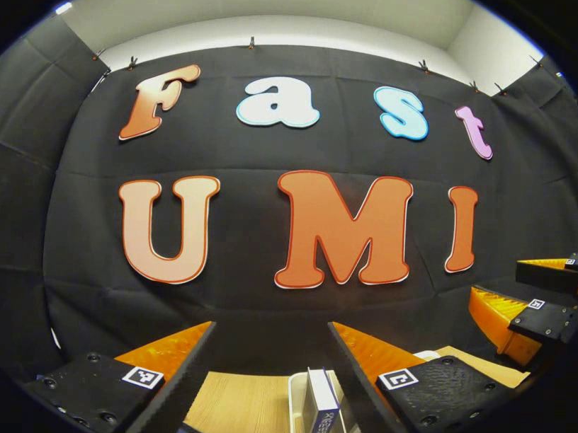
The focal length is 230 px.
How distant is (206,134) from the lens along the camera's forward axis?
54.6cm

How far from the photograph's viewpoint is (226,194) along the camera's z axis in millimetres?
535

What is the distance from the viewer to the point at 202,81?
567 mm

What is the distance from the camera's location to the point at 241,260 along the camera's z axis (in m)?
0.527

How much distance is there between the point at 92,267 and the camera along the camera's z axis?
1.628ft

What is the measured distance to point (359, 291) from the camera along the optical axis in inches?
21.30

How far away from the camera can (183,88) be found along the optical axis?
1.833ft

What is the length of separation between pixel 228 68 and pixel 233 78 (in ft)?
0.215

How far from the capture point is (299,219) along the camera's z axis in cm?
53.4

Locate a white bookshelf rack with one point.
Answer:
[296,405]

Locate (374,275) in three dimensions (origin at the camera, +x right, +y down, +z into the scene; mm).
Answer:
(223, 171, 539)

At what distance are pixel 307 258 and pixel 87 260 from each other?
0.680 meters

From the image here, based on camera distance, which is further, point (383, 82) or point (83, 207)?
point (383, 82)

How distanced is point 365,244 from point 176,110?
682mm

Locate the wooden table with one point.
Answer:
(243,412)

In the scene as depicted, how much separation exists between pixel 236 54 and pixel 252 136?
41.6cm

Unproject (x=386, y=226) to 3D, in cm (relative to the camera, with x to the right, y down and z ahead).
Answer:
(25.1, 2.9, 54.5)
